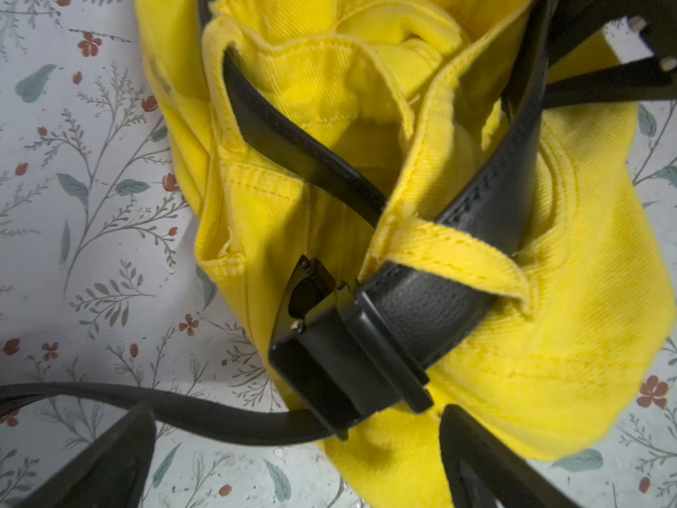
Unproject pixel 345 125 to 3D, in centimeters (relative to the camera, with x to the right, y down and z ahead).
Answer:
(0.2, -5.6, 13.8)

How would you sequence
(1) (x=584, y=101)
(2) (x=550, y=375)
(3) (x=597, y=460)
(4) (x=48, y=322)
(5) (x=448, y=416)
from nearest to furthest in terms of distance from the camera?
(5) (x=448, y=416) → (2) (x=550, y=375) → (1) (x=584, y=101) → (4) (x=48, y=322) → (3) (x=597, y=460)

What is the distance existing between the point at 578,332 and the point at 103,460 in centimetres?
16.1

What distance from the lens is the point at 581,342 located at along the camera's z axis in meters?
0.124

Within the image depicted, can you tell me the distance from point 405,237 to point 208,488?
188 millimetres

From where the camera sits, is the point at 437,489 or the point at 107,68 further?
the point at 107,68

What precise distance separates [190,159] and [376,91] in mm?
100

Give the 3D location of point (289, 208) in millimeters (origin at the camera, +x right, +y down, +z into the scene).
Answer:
(-23, -19, 130)

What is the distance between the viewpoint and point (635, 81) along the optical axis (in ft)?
0.417

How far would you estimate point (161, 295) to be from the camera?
0.563 feet

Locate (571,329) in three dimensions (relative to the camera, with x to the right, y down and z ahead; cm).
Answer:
(8.7, 2.7, 12.3)

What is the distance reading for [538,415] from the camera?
0.380 ft

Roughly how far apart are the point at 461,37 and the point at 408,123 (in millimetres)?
86

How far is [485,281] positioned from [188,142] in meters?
0.149

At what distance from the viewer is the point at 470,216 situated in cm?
8.6

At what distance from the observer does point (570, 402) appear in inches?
4.68

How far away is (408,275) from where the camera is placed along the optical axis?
0.082 meters

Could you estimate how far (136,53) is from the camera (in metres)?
0.179

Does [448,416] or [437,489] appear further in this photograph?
[437,489]

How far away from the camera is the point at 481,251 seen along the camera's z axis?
0.283ft

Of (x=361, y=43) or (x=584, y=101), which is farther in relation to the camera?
(x=584, y=101)

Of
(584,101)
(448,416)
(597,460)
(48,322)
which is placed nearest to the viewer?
(448,416)

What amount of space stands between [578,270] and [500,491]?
0.282ft
